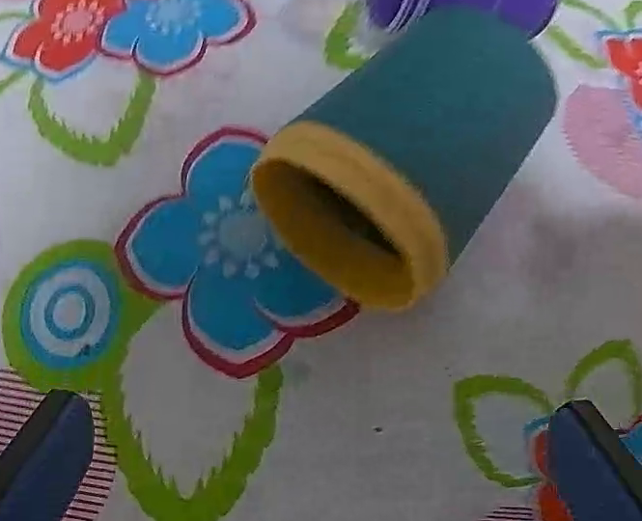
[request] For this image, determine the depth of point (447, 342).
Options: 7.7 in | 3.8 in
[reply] 7.7 in
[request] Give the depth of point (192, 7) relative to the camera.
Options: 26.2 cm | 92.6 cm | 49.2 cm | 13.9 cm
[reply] 26.2 cm
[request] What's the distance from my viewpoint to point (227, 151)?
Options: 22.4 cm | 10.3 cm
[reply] 22.4 cm
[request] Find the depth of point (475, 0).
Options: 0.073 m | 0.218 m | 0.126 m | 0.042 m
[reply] 0.218 m
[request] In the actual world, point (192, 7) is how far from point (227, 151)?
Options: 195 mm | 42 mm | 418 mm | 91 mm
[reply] 91 mm
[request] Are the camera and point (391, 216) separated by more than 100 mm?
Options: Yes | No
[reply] Yes
